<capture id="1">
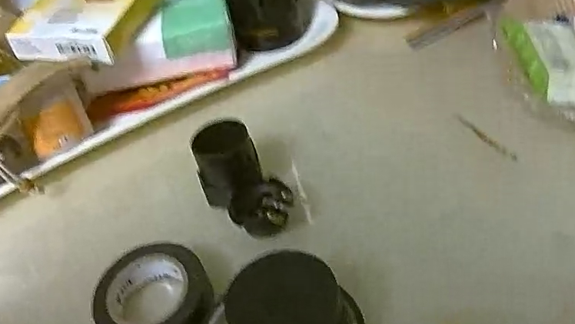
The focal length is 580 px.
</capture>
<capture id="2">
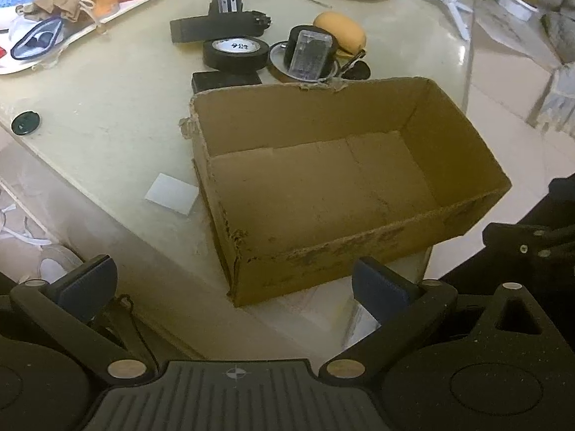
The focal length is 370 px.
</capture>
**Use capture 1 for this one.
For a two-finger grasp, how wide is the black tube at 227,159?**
39 mm

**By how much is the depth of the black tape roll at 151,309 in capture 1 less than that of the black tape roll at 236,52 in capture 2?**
65 mm

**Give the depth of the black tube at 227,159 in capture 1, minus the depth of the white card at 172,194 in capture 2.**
54 mm

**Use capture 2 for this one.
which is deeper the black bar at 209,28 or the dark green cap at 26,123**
the black bar

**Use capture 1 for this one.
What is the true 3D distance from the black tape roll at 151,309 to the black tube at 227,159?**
103 mm

